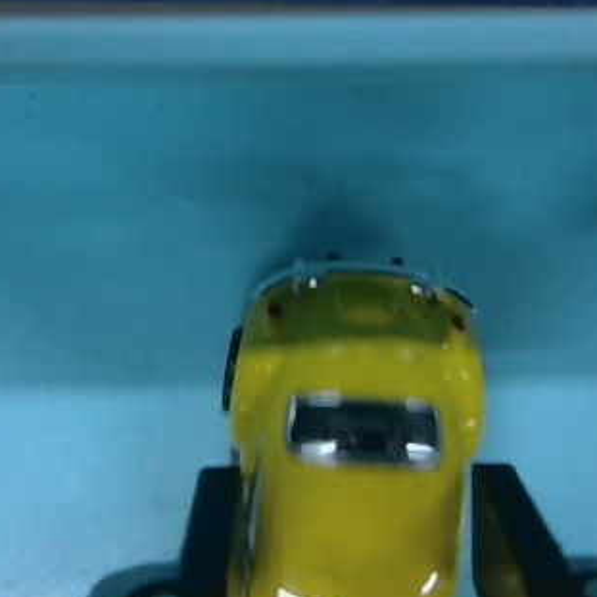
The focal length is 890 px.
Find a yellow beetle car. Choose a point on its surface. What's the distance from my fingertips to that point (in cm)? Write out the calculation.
Where the fingertips would meet: pixel (357, 523), depth ≈ 16.0 cm
Yellow beetle car: pixel (352, 392), depth ≈ 14.8 cm
Forward = object depth - fingertip depth = 14.8 - 16.0 = -1.2 cm
Right of the fingertips ≈ -0.2 cm
Down from the fingertips ≈ -2.6 cm
Distance = √(forward² + right² + down²) = √((-1.2)² + (-0.2)² + (-2.6)²) = 2.9 cm
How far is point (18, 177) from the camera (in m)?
0.172
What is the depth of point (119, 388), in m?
0.181
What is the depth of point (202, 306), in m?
0.179
